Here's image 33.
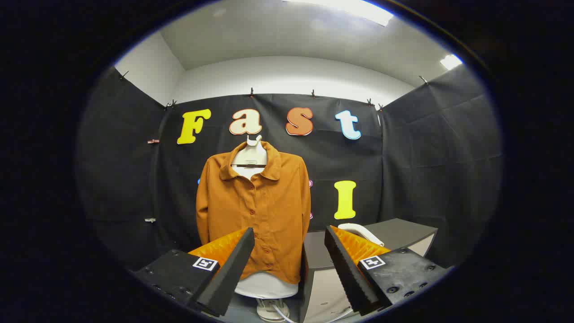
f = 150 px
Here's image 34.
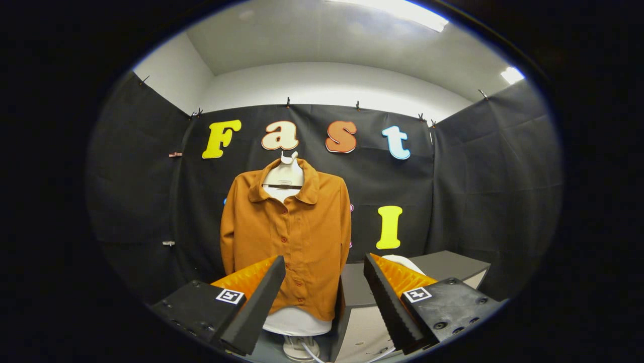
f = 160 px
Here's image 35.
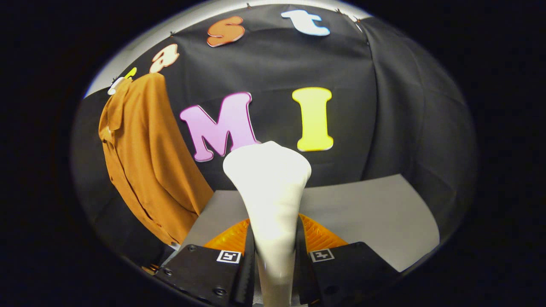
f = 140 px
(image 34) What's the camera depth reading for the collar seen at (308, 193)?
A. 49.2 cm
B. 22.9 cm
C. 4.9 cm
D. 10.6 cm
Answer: A
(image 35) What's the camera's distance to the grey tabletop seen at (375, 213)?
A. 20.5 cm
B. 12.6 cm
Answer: A
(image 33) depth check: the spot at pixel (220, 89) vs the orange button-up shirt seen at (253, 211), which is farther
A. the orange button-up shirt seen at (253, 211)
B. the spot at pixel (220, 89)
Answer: B
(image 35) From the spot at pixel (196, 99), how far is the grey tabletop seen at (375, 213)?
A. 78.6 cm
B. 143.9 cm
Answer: A
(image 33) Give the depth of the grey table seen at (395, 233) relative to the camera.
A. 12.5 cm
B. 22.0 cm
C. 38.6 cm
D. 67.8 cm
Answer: C
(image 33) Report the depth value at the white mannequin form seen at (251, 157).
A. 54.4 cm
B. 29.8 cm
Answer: A
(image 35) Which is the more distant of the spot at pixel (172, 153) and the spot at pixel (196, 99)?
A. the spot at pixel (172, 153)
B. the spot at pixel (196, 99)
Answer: B
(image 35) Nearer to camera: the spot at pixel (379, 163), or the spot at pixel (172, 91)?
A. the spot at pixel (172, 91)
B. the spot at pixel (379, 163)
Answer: A
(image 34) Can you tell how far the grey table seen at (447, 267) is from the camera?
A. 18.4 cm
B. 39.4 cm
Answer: B
